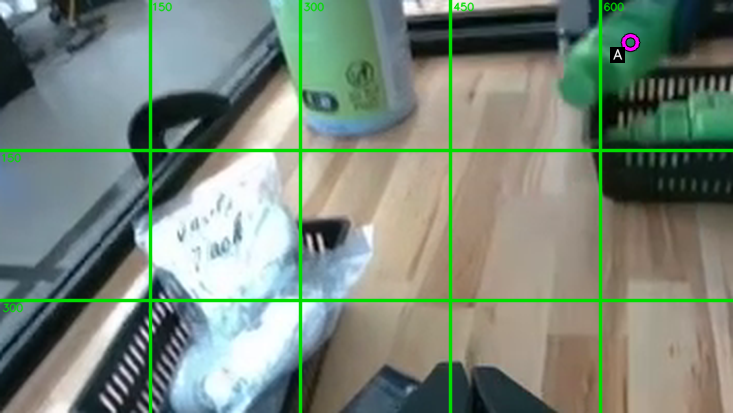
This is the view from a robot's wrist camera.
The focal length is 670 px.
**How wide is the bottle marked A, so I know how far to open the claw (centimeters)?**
~3.8 cm

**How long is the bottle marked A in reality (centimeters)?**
~7.2 cm

